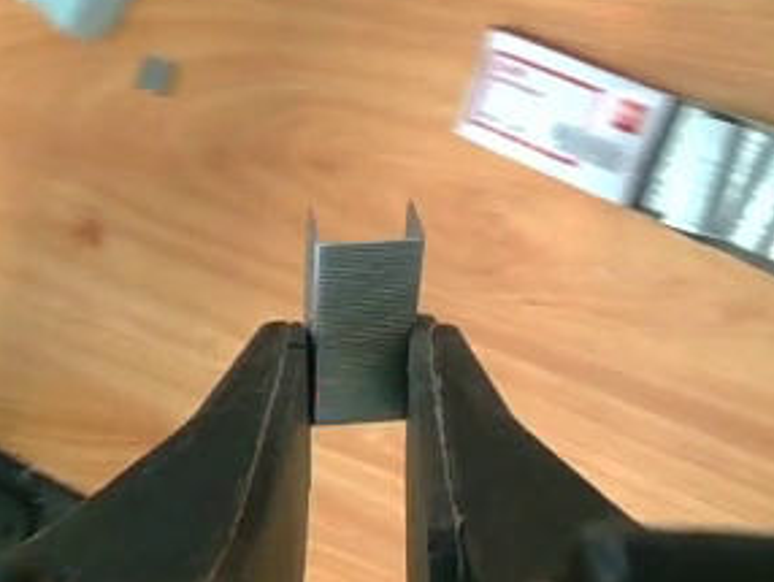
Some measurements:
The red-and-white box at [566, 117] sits 38.2 cm from the camera.
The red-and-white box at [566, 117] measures 3.8 cm across.
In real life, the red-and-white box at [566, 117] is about 6.7 cm long.
